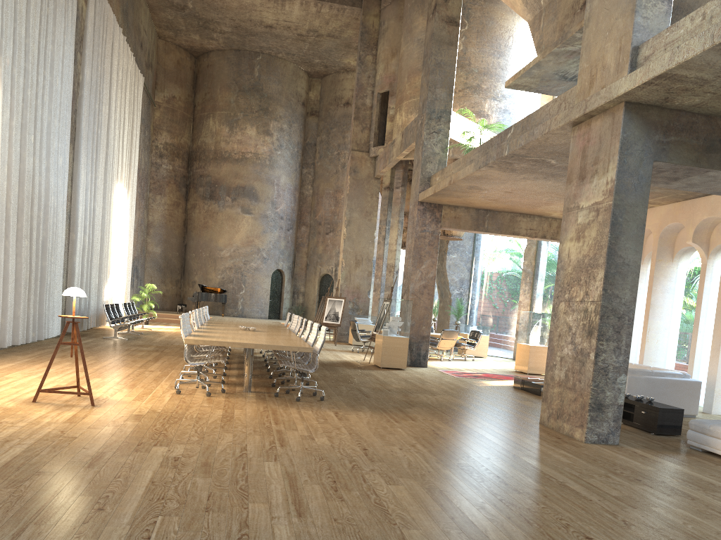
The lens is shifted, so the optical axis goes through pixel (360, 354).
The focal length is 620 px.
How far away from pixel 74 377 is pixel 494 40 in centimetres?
1448

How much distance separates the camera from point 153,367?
10.5 metres

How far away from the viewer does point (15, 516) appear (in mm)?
3522

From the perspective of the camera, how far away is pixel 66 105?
43.8ft

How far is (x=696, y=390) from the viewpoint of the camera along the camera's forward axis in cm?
1002

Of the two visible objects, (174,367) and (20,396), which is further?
(174,367)

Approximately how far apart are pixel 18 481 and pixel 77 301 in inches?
483

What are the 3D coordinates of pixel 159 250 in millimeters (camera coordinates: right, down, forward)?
(-8650, -4434, 26625)

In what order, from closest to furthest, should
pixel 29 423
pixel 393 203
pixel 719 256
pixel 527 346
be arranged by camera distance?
1. pixel 29 423
2. pixel 527 346
3. pixel 393 203
4. pixel 719 256

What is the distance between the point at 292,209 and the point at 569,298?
72.1ft

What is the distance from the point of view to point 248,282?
26931 millimetres

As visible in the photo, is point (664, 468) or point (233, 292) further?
point (233, 292)

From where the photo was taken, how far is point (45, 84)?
38.8 ft

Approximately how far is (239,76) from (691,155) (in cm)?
2302

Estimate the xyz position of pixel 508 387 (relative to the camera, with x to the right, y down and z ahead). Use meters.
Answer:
(2.92, 0.66, 12.18)

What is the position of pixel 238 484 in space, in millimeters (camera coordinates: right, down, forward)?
(-884, 946, 4477)

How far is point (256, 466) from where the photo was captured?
498 centimetres

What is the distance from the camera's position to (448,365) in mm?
15960

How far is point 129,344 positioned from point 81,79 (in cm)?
641

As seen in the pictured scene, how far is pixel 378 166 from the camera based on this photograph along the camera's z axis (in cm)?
2047

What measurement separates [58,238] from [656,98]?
1179cm

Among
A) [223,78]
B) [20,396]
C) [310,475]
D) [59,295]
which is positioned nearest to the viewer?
[310,475]

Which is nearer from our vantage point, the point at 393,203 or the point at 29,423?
the point at 29,423
